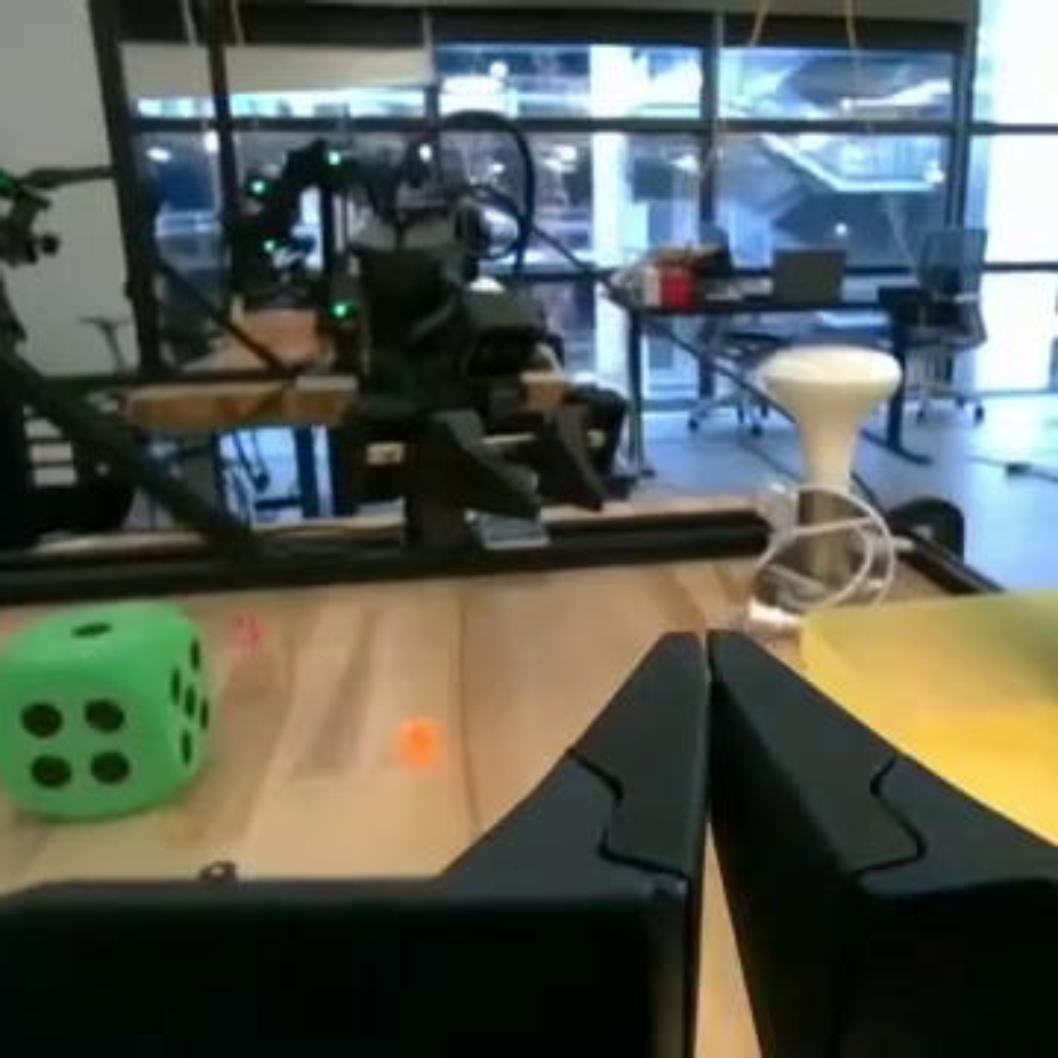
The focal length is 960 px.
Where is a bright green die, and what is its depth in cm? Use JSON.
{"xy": [95, 695], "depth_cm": 41.9}
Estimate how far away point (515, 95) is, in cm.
421.7
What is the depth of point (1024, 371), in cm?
490.5
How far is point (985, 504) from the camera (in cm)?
408.4
